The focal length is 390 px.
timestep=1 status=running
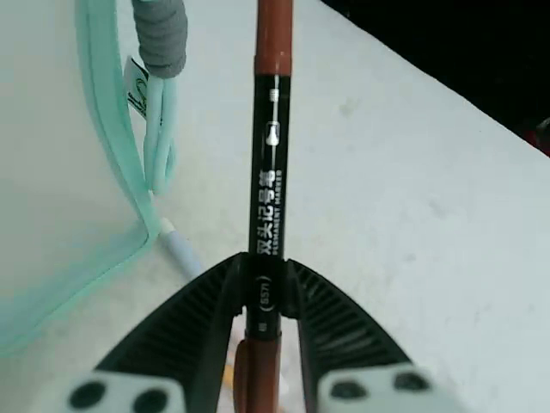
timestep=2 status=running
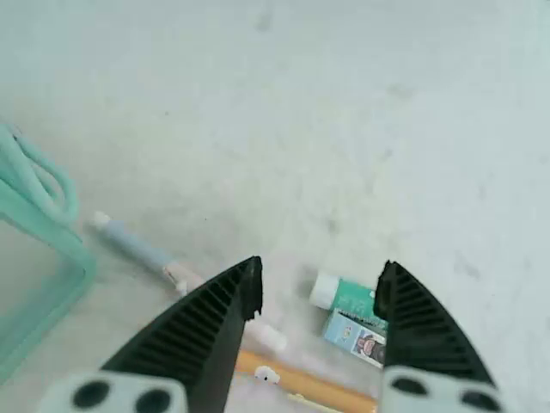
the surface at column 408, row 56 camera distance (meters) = 0.31
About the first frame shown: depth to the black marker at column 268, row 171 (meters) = 0.12
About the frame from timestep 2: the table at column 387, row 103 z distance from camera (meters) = 0.29
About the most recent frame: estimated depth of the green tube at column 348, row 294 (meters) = 0.21
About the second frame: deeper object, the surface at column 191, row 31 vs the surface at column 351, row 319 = surface at column 191, row 31
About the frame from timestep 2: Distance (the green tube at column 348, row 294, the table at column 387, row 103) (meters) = 0.15
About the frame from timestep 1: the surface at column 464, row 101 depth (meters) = 0.41
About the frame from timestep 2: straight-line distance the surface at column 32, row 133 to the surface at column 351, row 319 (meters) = 0.25
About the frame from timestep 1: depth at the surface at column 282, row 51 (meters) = 0.12
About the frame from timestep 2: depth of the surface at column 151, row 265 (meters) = 0.23
